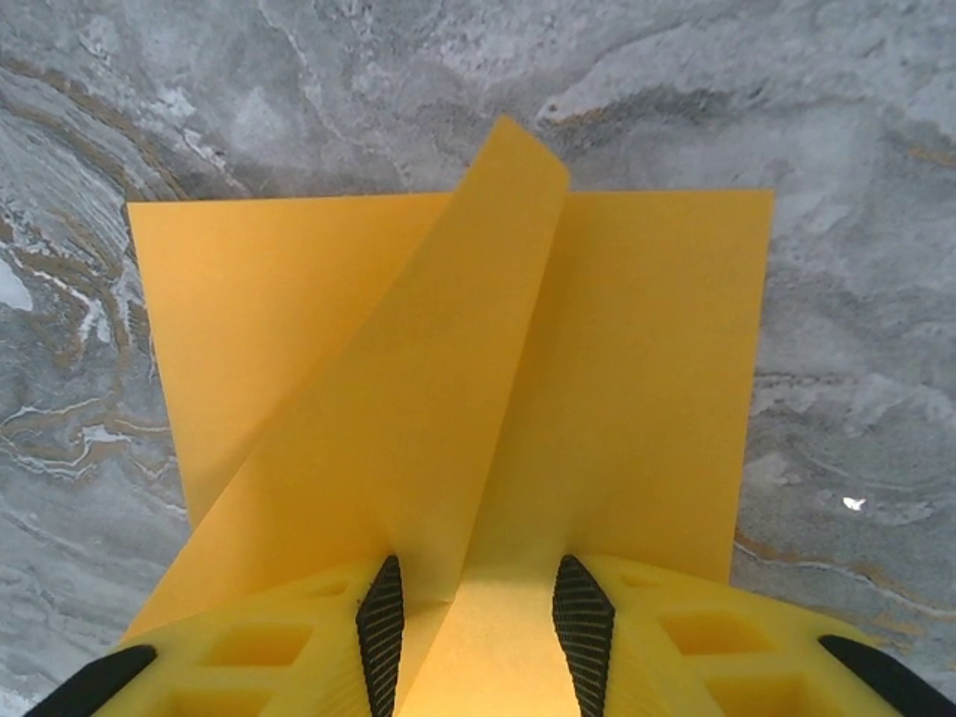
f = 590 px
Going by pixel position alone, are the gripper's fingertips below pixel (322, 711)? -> No.
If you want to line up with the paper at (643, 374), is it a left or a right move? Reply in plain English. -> In this image, the paper at (643, 374) sits on the gripper's right.
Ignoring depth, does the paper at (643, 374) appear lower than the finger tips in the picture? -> No.
